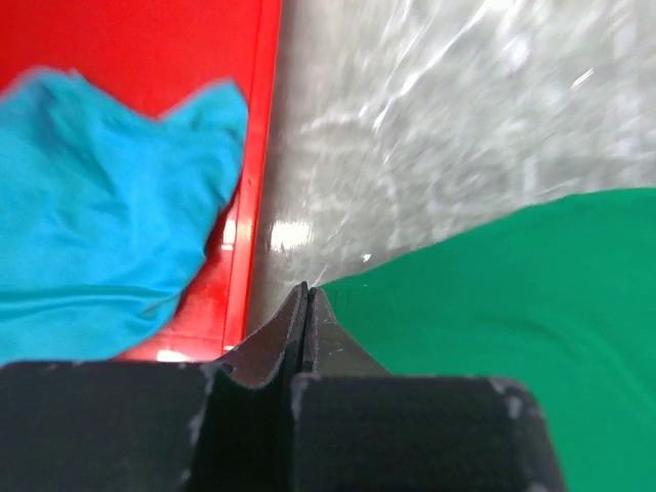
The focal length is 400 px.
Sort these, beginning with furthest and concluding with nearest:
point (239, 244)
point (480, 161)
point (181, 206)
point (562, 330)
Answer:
point (480, 161), point (562, 330), point (181, 206), point (239, 244)

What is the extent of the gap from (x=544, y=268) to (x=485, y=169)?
98 mm

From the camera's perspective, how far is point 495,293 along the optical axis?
1.076 feet

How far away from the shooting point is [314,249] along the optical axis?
34.2 centimetres

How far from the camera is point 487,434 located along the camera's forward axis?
1.17 inches

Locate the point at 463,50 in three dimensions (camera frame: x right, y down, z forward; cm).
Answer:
(12.2, -17.6, 35.3)

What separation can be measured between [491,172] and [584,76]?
4.97 inches

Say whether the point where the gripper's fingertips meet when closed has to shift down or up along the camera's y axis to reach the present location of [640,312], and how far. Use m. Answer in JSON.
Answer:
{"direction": "down", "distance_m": 0.034}

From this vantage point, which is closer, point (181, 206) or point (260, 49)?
point (260, 49)

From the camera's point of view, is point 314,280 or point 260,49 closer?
point 260,49

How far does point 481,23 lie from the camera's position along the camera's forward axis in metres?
0.355

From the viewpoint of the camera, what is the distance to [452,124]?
352mm

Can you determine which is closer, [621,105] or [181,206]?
[181,206]

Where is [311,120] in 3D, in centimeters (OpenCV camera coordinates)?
(-1.3, -11.0, 34.3)

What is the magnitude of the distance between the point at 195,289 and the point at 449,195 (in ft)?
0.760

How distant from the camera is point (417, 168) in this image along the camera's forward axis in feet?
1.146

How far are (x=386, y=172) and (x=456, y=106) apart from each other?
0.285 feet

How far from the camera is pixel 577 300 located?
1.074 ft

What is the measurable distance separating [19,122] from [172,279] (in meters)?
0.153

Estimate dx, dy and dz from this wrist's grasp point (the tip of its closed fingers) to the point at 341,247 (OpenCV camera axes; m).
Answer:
(0.019, -0.019, 0.194)

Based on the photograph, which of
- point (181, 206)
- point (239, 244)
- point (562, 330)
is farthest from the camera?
point (562, 330)

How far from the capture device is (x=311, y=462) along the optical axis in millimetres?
29

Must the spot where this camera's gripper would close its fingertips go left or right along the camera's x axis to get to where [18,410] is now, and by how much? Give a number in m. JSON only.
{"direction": "left", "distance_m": 0.018}

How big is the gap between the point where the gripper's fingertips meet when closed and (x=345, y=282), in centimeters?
19.3

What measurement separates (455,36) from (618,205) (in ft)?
0.685

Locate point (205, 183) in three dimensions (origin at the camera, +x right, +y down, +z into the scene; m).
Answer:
(-0.093, -0.050, 0.308)

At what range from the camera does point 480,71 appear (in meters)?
0.354
